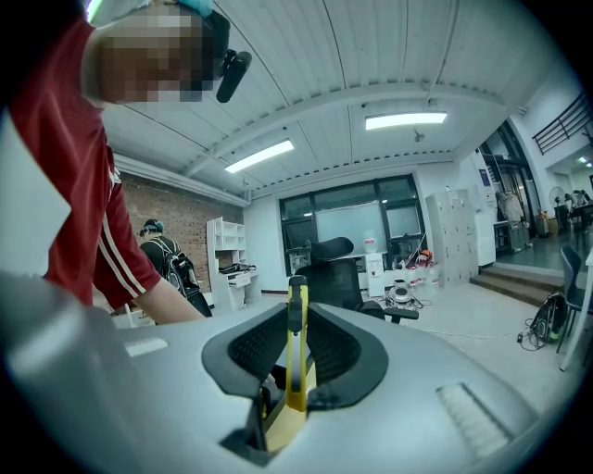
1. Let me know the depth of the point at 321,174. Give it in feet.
I'd say 10.3 ft.
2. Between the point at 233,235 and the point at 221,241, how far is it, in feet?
I'd say 1.8 ft.
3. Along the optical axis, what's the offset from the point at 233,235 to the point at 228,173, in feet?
Looks like -1.6 ft.
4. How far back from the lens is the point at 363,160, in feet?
Around 9.0 ft.
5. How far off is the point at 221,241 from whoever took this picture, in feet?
8.7 ft.
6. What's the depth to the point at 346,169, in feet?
Roughly 9.7 ft from the viewpoint.
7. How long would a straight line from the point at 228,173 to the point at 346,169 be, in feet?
roughly 8.7 ft
